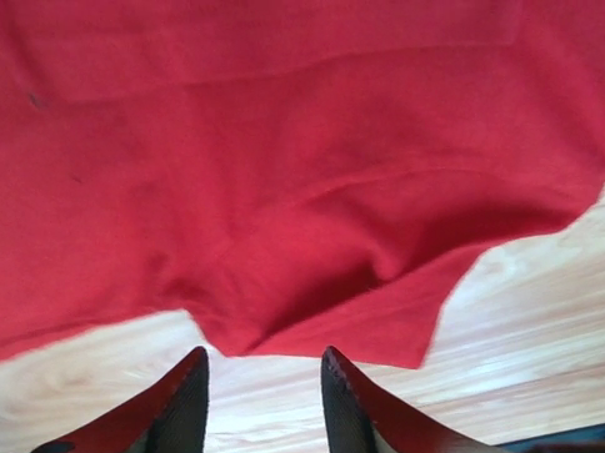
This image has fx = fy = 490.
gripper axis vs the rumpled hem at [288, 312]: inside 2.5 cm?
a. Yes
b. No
b
